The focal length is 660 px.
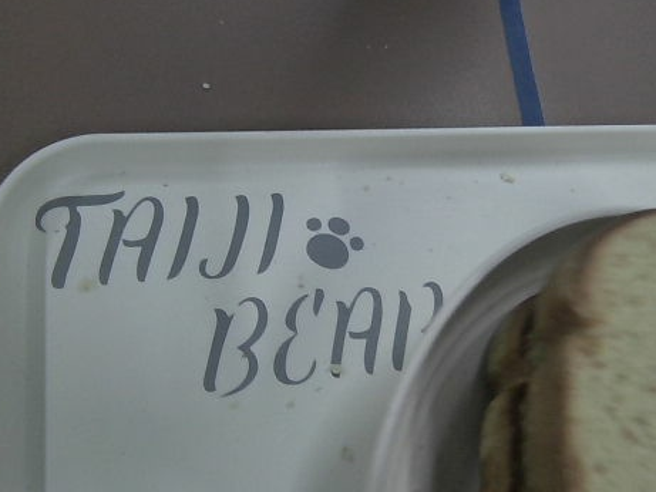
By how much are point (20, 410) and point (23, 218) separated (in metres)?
0.059

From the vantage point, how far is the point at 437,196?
0.245 metres

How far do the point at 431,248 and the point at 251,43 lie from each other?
0.341ft

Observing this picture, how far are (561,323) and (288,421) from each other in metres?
0.095

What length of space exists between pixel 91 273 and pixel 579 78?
0.209 m

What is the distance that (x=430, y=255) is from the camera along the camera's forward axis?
0.236m

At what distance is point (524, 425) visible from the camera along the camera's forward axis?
151 mm

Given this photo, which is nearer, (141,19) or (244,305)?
(244,305)

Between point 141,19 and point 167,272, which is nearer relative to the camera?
point 167,272

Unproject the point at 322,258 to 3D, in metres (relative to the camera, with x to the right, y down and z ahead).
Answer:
(-0.002, 0.004, 0.228)

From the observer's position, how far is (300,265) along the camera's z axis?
0.226m

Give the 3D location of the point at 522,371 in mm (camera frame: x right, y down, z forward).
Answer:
(48, 31, 161)

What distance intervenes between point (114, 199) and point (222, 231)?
37 millimetres

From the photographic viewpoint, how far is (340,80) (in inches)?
10.05

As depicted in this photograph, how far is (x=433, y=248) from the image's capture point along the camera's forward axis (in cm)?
23.7

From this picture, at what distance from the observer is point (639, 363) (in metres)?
0.147

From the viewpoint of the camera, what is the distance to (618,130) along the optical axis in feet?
0.864

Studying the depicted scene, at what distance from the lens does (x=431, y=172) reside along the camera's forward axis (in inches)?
9.75

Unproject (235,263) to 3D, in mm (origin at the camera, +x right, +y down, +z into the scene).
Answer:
(-31, 6, 222)

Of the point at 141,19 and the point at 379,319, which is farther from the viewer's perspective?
the point at 141,19

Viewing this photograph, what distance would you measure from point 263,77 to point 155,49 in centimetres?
4.1
